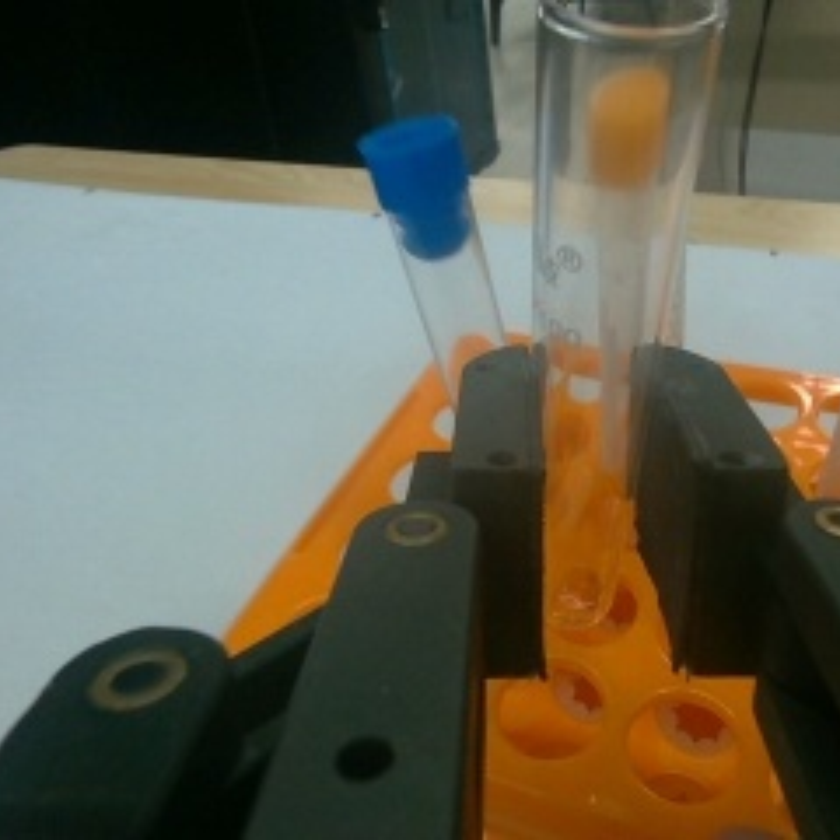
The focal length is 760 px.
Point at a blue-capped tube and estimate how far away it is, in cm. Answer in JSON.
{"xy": [411, 148], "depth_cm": 11.8}
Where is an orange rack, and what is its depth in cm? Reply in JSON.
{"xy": [628, 757], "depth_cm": 12.0}
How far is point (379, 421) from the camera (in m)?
0.268
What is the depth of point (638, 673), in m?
0.131
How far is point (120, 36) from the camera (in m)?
1.033
